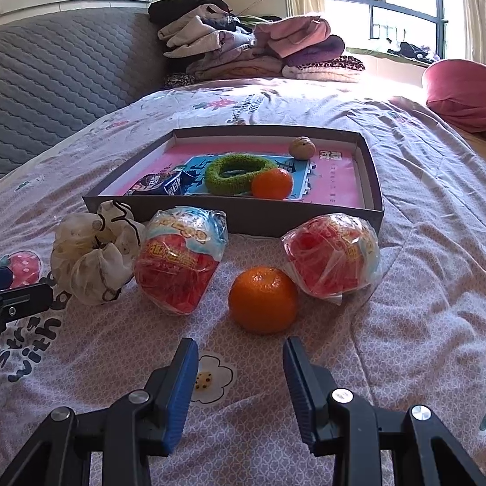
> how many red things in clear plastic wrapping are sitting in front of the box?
two
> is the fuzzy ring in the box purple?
no, the fuzzy ring is green.
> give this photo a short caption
gripper facing assorted items on a bed
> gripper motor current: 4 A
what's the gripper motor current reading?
the gripper motor current is 4 A.
